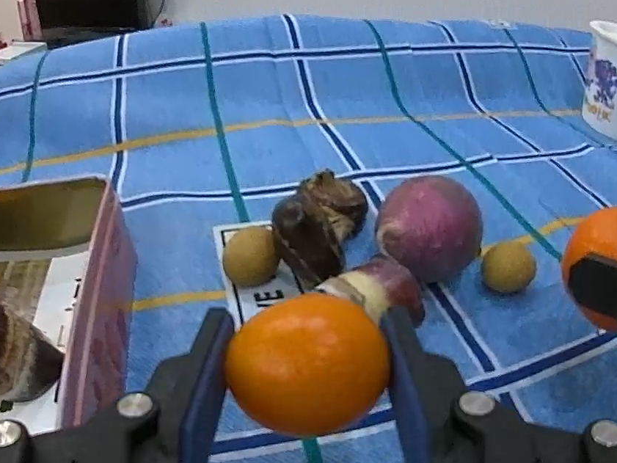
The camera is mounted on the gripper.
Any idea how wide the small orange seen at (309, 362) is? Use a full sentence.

The span of the small orange seen at (309, 362) from edge to edge is 3.8 cm.

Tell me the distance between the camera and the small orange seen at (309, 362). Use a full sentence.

The depth at the small orange seen at (309, 362) is 9.2 cm.

